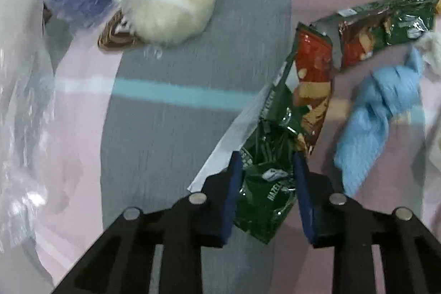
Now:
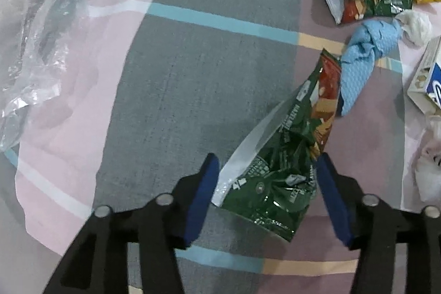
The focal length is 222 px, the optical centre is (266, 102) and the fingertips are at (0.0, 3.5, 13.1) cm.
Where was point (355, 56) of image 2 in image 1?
[362, 129]
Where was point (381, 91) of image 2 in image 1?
[397, 157]
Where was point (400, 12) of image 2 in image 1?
[420, 36]
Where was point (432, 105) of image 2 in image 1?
out of view
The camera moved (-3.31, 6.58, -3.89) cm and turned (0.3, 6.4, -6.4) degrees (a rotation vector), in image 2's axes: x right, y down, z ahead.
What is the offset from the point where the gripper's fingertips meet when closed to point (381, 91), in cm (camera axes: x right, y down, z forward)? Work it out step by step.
Match in image 1: (397, 157)
Lens distortion: too large to triangulate
Depth by eye ≈ 20.0 cm
Right of the camera ≈ 11.4 cm
Down from the camera ≈ -1.2 cm
Offset = (right, down, depth) - fingertips = (11.4, -1.2, 20.0) - (0.0, 3.5, 13.1) = (11.4, -4.7, 6.9) cm
Between the fingers? no
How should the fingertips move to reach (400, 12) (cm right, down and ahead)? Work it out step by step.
Match in image 1: (420, 36)
Lens distortion: too large to triangulate
Depth by eye ≈ 22.9 cm
Right of the camera ≈ 17.1 cm
Down from the camera ≈ -11.5 cm
Offset = (right, down, depth) - fingertips = (17.1, -11.5, 22.9) - (0.0, 3.5, 13.1) = (17.1, -15.0, 9.8) cm
Between the fingers? no
